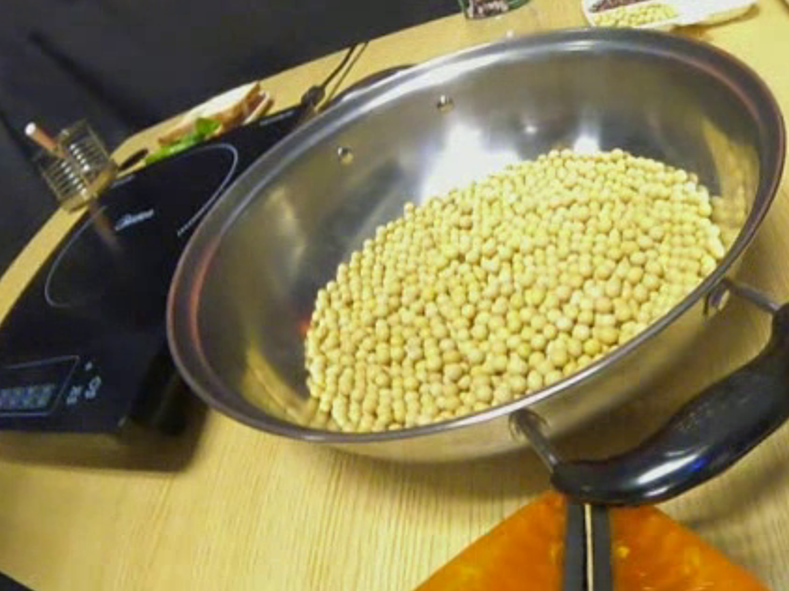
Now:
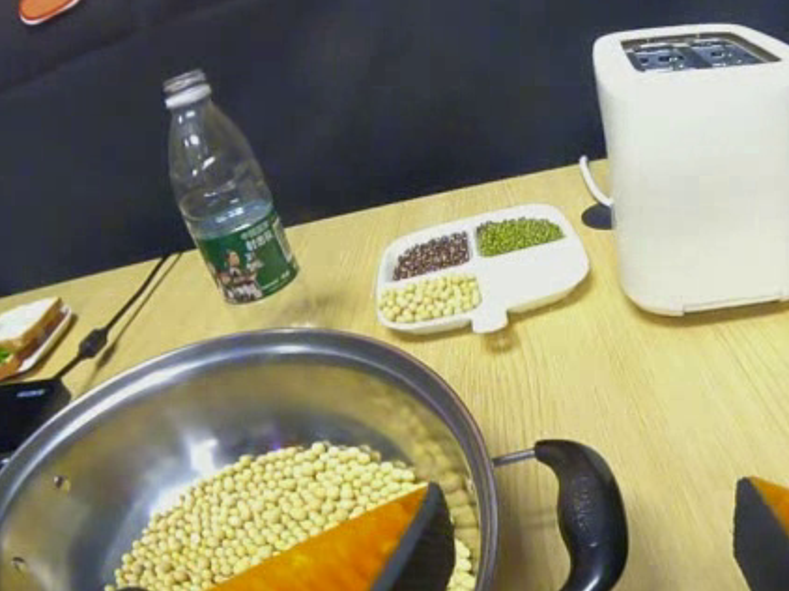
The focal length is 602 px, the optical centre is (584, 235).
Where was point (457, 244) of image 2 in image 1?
out of view
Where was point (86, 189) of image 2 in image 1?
[268, 9]
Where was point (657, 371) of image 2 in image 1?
out of view
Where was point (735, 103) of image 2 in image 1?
out of view
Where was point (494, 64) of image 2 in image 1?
out of view
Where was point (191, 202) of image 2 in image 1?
out of view
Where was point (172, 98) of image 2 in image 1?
out of view
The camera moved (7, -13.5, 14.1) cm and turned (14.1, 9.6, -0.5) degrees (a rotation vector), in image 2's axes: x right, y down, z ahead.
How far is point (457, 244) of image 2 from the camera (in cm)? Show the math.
Same point in image 1: out of view, so can't triangulate
Estimated depth ≈ 50.3 cm
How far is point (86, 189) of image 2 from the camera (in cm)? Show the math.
Same point in image 1: (268, 9)
Lens distortion: too large to triangulate
Estimated depth ≈ 60.3 cm
